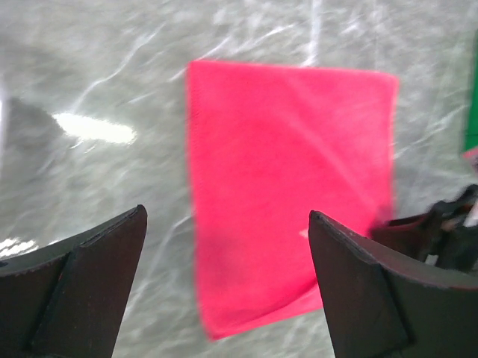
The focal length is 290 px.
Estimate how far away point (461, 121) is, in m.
0.474
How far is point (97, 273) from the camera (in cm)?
9.9
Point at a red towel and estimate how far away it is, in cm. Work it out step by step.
Location: (287, 142)
Endpoints: (280, 319), (293, 68)
Apparent size = √((293 - 280)² + (319 - 68)²) = 251 px
Physical size ≈ 30.6 cm
Depth = focal length · physical size / apparent size = 290 · 30.6 / 251 = 35.4 cm
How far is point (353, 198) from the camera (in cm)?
38.6
